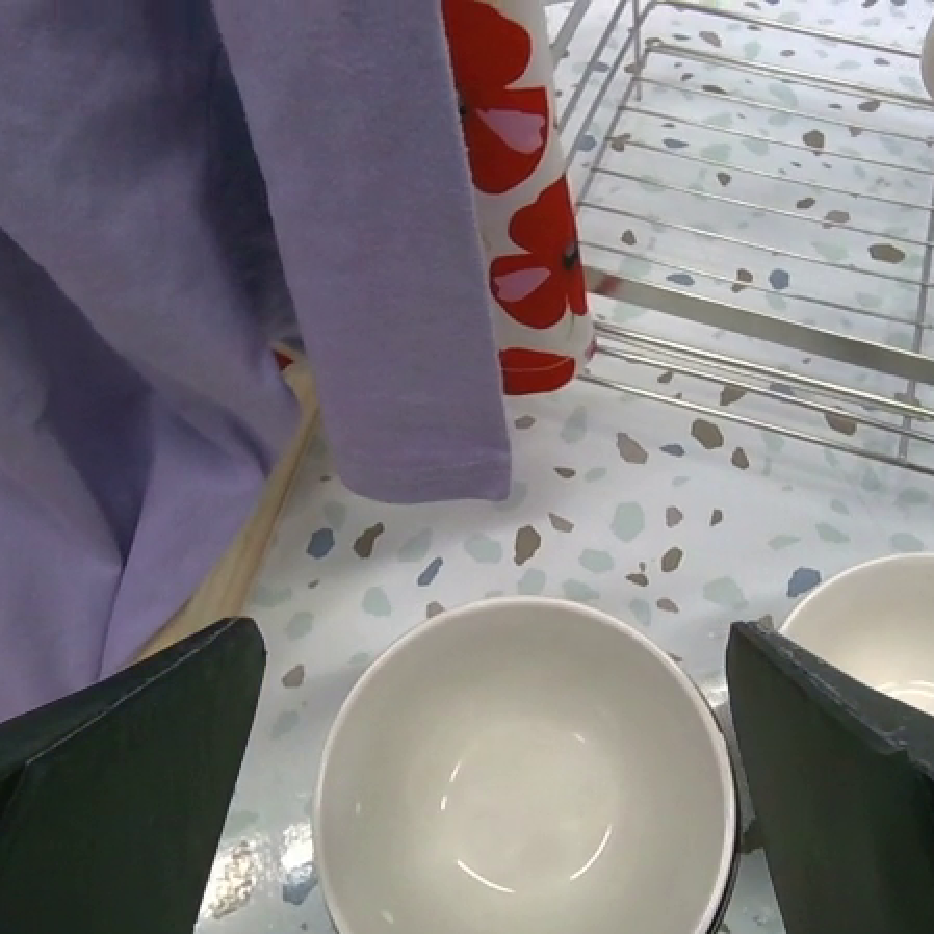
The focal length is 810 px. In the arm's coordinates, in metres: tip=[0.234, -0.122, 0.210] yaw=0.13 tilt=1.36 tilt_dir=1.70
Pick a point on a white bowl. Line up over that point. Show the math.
White bowl: pixel (527, 801)
Going straight down, the gripper lands at: (509, 792)
Offset right in the picture ≈ 0.007 m
Offset up in the picture ≈ -0.004 m
Picture right, in the arm's axes = (cos(yaw), sin(yaw)) = (cos(0.13), sin(0.13)) = (0.992, 0.130)
Picture up, in the arm's axes = (-sin(yaw), cos(yaw)) = (-0.130, 0.992)
Move = offset right × picture right + offset up × picture up = 0.007 × (0.992, 0.130) + (-0.004) × (-0.130, 0.992) = (0.007, -0.003) m
New position = tip + move = (0.234, -0.122) + (0.007, -0.003) = (0.241, -0.125) m
Distance to move = √(0.007² + (-0.003)²) = 0.008 m
Lined up already (within 0.02 m)? 0.008 < 0.02, so yes
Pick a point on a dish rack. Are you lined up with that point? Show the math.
Dish rack: pixel (822, 265)
Going straight down, the gripper lands at: (509, 792)
Offset right in the picture ≈ 0.179 m
Offset up in the picture ≈ 0.302 m
Picture right, in the arm's axes = (cos(yaw), sin(yaw)) = (cos(0.13), sin(0.13)) = (0.992, 0.130)
Picture up, in the arm's axes = (-sin(yaw), cos(yaw)) = (-0.130, 0.992)
Move = offset right × picture right + offset up × picture up = 0.179 × (0.992, 0.130) + 0.302 × (-0.130, 0.992) = (0.138, 0.323) m
New position = tip + move = (0.234, -0.122) + (0.138, 0.323) = (0.372, 0.201) m
Distance to move = √(0.138² + 0.323²) = 0.351 m
Lined up (within 0.02 m)? 0.351 ≥ 0.02, so no
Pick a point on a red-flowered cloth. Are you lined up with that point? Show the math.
Red-flowered cloth: pixel (498, 36)
Going straight down, the gripper lands at: (509, 792)
Offset right in the picture ≈ -0.001 m
Offset up in the picture ≈ 0.155 m
Picture right, in the arm's axes = (cos(yaw), sin(yaw)) = (cos(0.13), sin(0.13)) = (0.992, 0.130)
Picture up, in the arm's axes = (-sin(yaw), cos(yaw)) = (-0.130, 0.992)
Move = offset right × picture right + offset up × picture up = -0.001 × (0.992, 0.130) + 0.155 × (-0.130, 0.992) = (-0.021, 0.154) m
New position = tip + move = (0.234, -0.122) + (-0.021, 0.154) = (0.213, 0.032) m
Distance to move = √((-0.021)² + 0.154²) = 0.155 m
Lined up (within 0.02 m)? 0.155 ≥ 0.02, so no
